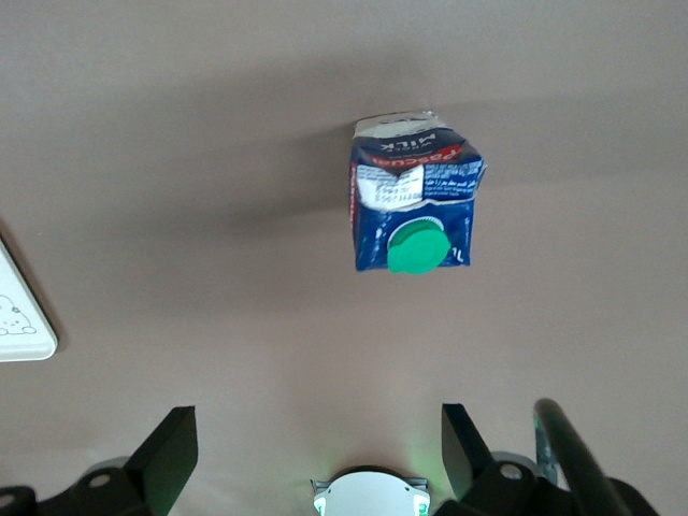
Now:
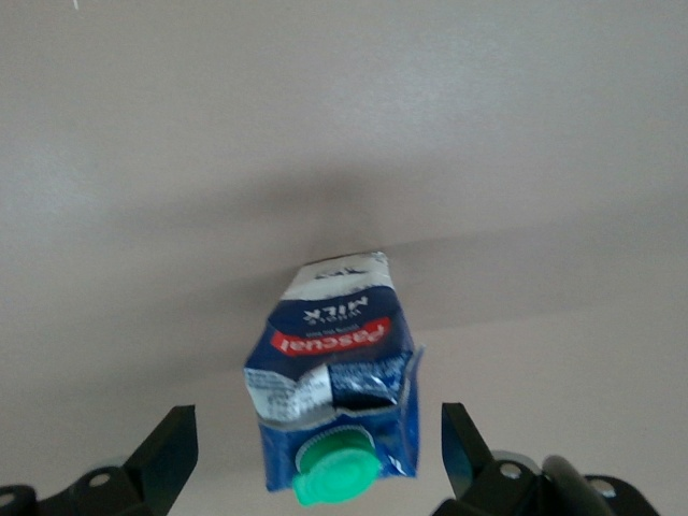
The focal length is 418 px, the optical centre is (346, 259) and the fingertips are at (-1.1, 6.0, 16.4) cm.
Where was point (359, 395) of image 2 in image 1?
[443, 190]
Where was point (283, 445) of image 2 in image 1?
[382, 225]
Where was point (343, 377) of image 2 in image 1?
[434, 175]
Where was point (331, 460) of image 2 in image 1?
[418, 237]
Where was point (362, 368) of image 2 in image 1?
[450, 167]
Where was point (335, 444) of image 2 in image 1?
[421, 227]
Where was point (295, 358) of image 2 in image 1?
[387, 167]
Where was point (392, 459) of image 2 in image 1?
[455, 250]
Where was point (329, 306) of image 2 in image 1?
[401, 141]
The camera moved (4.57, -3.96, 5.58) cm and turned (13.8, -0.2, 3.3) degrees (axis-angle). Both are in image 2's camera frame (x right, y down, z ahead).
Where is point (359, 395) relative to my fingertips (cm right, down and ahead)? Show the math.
Same point in image 1: (443, 190)
Lens distortion: small
With the camera's turn undone = (443, 190) rotated by (-13.8, 0.2, -3.3) degrees = (442, 286)
Parallax in y = 286 − 395 = -109 px
Pixels from centre = 286 − 259 = 27 px
Depth = (focal length × move down − pixels from centre × move ahead) ÷ parallax = (418 × (-3.96) − 27 × 5.58) ÷ (-109) = (-1655.28 − 150.66) ÷ (-109) = -1805.94 ÷ (-109) = 16.6 cm
Right of the camera = (x − centre x) × depth ÷ focal length = (359 − 346) × 16.6 ÷ 418 = 0.5 cm
Down from the camera = (y − centre y) × depth ÷ focal length = (395 − 259) × 16.6 ÷ 418 = 5.4 cm
From the fingertips = (right, down, depth) − fingertips = (0.5, 5.4, 16.6) − (-1.1, 6.0, 16.4) = (1.6, -0.6, 0.2) cm
If I closed now, would that point be between the fingertips? yes
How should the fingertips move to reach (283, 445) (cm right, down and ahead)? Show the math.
Same point in image 1: (382, 225)
Lens distortion: small
With the camera's turn undone = (382, 225) rotated by (-13.8, 0.2, -3.3) degrees = (385, 324)
Parallax in y = 324 − 445 = -121 px
Pixels from centre = 324 − 259 = 65 px
Depth = (focal length × move down − pixels from centre × move ahead) ÷ parallax = (418 × (-3.96) − 65 × 5.58) ÷ (-121) = (-1655.28 − 362.7) ÷ (-121) = -2017.98 ÷ (-121) = 16.7 cm
Right of the camera = (x − centre x) × depth ÷ focal length = (283 − 346) × 16.7 ÷ 418 = -2.5 cm
Down from the camera = (y − centre y) × depth ÷ focal length = (445 − 259) × 16.7 ÷ 418 = 7.4 cm
From the fingertips = (right, down, depth) − fingertips = (-2.5, 7.4, 16.7) − (-1.1, 6.0, 16.4) = (-1.4, 1.4, 0.3) cm
If I closed now, would that point be between the fingertips? maybe
